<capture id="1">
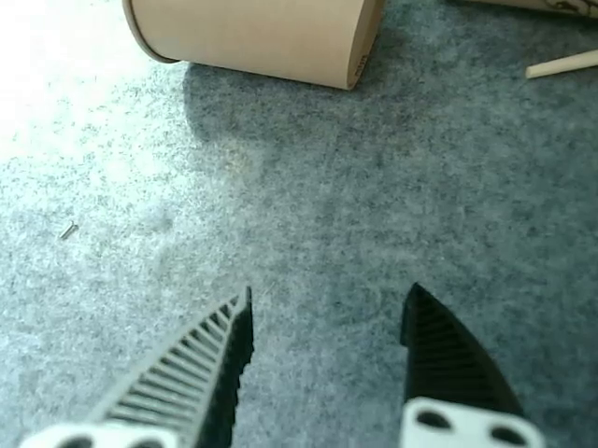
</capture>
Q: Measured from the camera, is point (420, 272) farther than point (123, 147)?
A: Nope
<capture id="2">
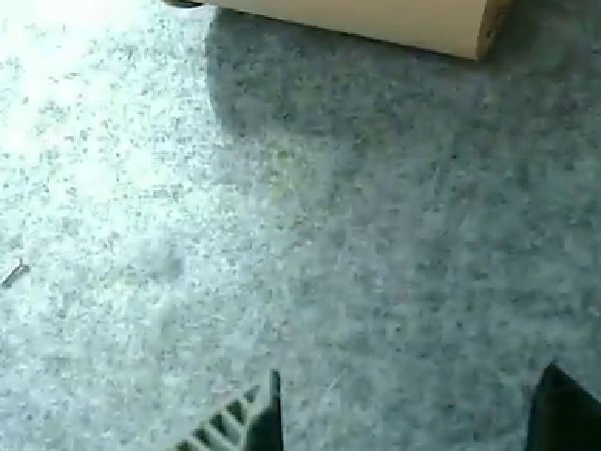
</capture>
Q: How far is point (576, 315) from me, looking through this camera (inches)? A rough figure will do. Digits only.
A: 6
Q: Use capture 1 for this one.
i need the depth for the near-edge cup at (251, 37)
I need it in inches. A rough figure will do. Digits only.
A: 6
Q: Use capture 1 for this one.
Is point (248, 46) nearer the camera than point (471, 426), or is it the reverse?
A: point (471, 426)
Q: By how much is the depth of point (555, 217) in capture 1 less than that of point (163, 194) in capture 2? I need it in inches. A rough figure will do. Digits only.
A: 2
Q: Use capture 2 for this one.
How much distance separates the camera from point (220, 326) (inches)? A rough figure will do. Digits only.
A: 7
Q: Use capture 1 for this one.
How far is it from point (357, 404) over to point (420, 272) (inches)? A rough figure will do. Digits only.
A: 2
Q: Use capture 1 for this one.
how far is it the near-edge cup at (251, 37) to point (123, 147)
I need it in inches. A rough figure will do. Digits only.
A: 3
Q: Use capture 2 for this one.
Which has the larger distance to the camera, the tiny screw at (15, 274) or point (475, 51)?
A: tiny screw at (15, 274)
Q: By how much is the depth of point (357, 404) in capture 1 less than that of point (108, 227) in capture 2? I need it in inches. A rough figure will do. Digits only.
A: 2
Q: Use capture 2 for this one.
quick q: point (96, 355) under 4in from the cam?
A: Nope
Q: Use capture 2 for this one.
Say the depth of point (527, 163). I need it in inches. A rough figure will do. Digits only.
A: 6
